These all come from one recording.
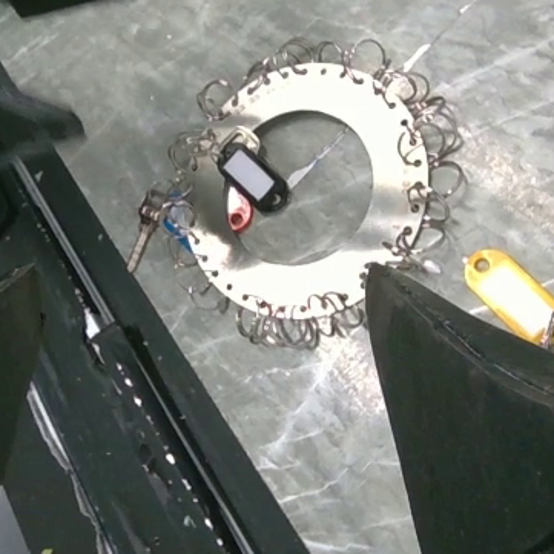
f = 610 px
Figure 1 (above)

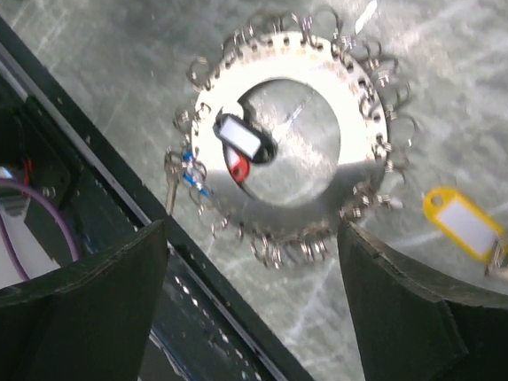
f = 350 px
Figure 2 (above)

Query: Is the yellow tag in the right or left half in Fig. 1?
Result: right
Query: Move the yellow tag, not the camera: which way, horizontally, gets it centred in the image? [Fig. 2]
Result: left
